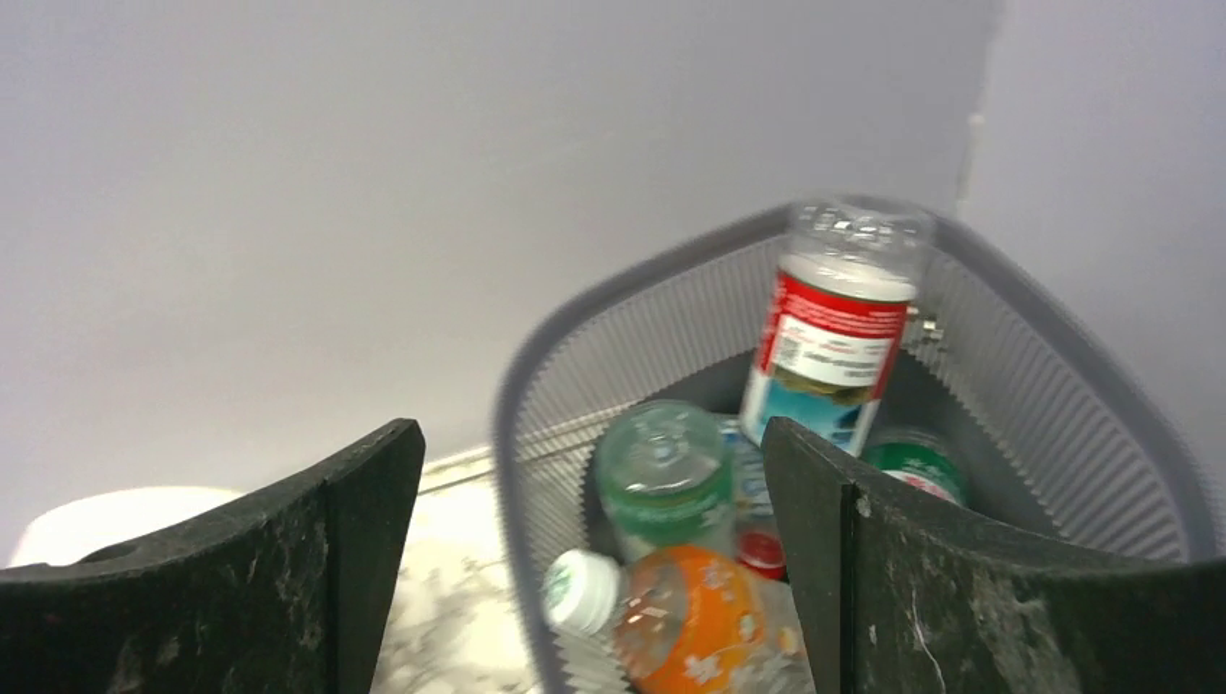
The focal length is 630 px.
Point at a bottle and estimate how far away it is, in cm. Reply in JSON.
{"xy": [853, 260], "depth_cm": 27.5}
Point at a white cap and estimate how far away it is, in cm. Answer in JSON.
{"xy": [584, 574], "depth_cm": 24.5}
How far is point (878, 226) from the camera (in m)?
0.285
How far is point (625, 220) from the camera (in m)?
0.457
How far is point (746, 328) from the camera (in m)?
0.377
